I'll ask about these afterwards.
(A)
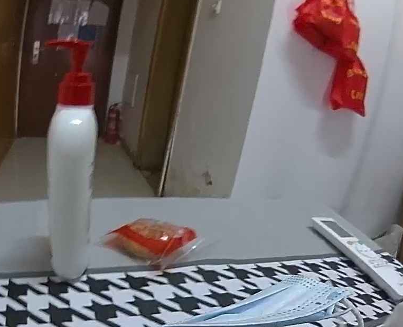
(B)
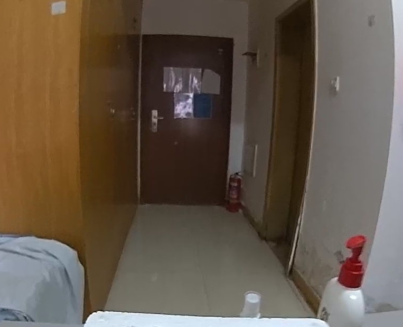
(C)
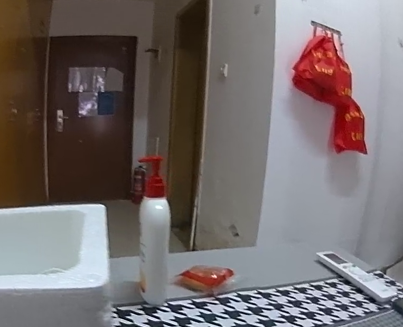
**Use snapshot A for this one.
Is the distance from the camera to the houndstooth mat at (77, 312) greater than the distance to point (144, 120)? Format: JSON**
{"answer": false}

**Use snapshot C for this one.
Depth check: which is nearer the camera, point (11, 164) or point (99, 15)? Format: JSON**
{"answer": "point (11, 164)"}

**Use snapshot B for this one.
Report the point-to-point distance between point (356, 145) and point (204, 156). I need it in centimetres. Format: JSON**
{"answer_cm": 243.7}

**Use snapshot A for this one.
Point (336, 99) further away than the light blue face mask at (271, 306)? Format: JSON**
{"answer": true}

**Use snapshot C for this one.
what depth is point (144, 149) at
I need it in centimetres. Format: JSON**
{"answer_cm": 395.1}

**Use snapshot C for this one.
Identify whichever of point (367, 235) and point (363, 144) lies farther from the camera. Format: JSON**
{"answer": "point (367, 235)"}

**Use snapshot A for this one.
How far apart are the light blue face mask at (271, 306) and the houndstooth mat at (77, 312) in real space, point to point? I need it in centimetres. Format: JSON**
{"answer_cm": 16.6}

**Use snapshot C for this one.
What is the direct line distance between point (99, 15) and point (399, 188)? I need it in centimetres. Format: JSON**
{"answer_cm": 357.1}

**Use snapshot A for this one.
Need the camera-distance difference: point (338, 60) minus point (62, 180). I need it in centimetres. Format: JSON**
{"answer_cm": 115.0}

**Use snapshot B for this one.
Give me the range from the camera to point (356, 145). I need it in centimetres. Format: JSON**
{"answer_cm": 151.8}

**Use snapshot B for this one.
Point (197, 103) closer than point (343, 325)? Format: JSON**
{"answer": false}

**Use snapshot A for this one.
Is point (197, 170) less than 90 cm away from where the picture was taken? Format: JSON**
{"answer": false}

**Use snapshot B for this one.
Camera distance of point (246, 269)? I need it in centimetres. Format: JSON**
{"answer_cm": 228.0}

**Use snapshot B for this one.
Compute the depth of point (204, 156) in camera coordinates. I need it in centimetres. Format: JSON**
{"answer_cm": 384.2}

